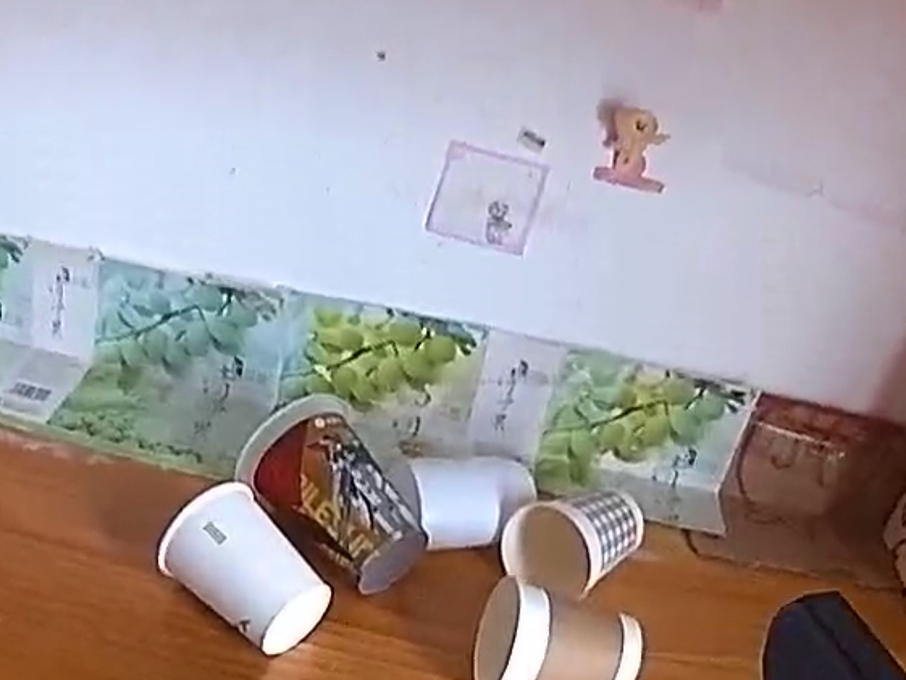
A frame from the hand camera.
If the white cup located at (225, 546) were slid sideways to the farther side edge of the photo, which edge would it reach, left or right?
Right
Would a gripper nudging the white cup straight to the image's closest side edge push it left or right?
Left
